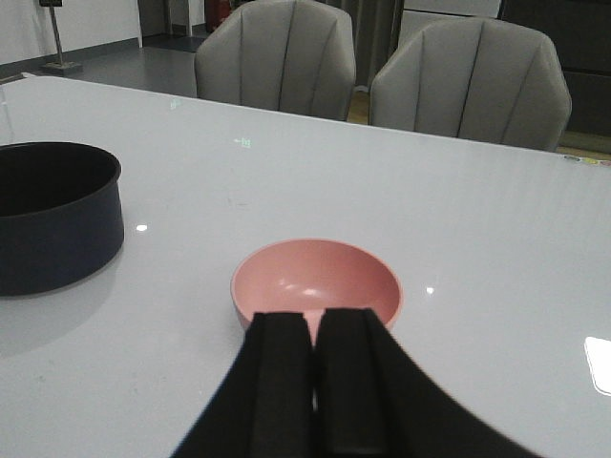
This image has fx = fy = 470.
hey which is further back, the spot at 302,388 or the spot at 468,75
the spot at 468,75
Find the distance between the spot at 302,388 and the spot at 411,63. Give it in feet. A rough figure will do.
4 ft
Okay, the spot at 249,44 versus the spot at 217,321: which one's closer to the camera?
the spot at 217,321
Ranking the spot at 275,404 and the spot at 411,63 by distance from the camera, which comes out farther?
the spot at 411,63
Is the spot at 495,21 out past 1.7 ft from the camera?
yep
